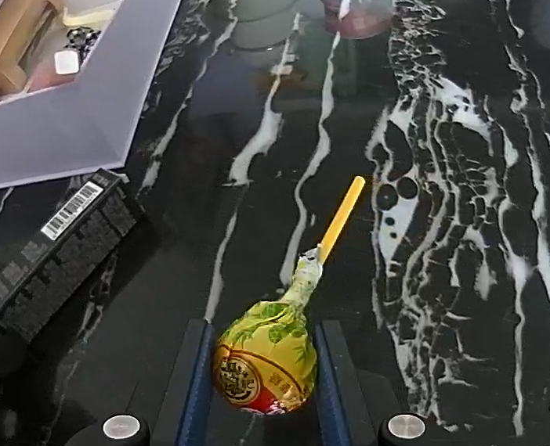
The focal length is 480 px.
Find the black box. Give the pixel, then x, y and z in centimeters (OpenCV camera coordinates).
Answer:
(70, 243), at (-8.8, 0.9, 19.5)

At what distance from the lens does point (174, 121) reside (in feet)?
0.864

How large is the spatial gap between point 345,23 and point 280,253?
0.580 ft

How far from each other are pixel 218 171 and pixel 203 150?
0.061 ft

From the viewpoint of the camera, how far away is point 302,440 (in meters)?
0.150

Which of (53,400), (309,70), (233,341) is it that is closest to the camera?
(233,341)

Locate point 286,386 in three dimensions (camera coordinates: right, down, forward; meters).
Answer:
(0.003, 0.037, 0.106)

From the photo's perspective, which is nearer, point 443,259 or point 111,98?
point 443,259

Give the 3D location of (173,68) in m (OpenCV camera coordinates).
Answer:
(-0.066, -0.101, 0.299)

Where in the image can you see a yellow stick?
(341, 212)

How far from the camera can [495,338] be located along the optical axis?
6.13 inches

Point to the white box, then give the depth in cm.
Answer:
(23, 135), 23.0 cm

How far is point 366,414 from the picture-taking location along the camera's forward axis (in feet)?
0.267

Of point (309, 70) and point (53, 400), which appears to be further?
point (309, 70)

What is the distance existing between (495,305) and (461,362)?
0.026m

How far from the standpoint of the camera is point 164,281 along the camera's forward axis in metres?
0.200

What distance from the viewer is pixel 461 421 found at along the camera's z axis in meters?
0.141

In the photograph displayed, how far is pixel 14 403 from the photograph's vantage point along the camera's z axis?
17.5 cm

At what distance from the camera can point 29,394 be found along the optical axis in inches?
6.95

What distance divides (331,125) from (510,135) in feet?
0.294

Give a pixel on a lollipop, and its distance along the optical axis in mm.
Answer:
(266, 365), 105 mm
